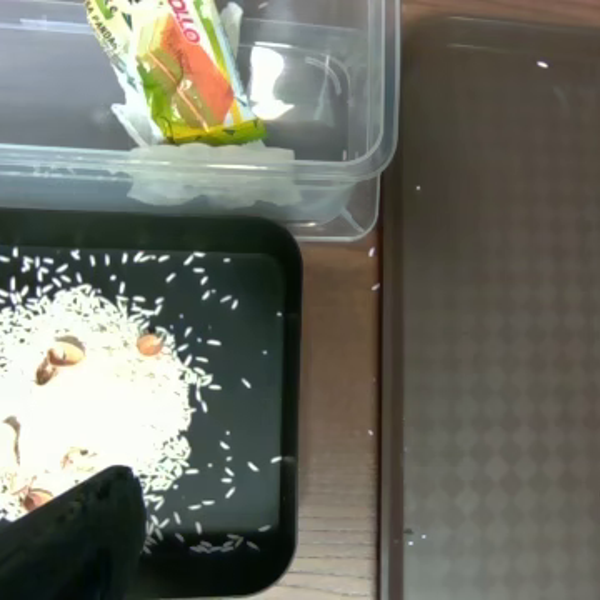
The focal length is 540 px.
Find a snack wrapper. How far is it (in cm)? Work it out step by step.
Pixel: (160, 35)
Edge pixels: (124, 87), (229, 49)
Span in pixels = sqrt((229 - 124)**2 + (87 - 49)**2) = 112 px
Physical span ~ 5.5 cm
Depth = focal length * physical span / span in pixels = 540 * 5.5 / 112 = 26.5 cm
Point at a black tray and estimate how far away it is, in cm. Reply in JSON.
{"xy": [250, 259], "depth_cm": 31.9}
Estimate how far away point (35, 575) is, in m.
0.07
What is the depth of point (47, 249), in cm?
30.4
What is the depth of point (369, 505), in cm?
30.5
